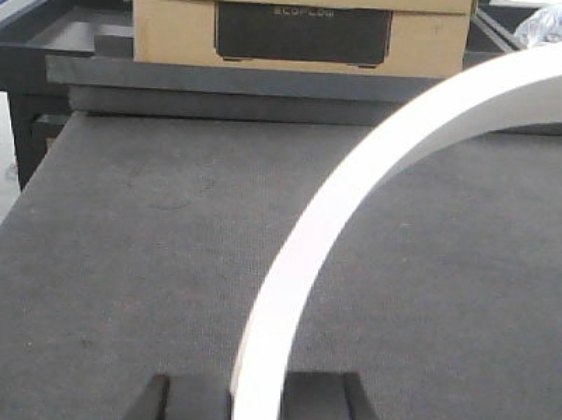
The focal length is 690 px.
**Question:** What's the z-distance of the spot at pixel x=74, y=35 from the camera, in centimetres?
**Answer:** Close to 169.7 cm.

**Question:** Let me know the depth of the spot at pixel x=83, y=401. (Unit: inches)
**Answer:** 19.8 in from the camera.

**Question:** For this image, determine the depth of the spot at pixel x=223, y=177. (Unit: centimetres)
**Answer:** That's 85.0 cm.

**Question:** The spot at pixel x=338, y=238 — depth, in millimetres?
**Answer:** The spot at pixel x=338, y=238 sits about 734 mm away.

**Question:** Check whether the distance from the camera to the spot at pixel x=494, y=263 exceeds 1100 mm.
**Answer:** no

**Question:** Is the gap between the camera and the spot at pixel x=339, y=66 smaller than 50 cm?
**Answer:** no

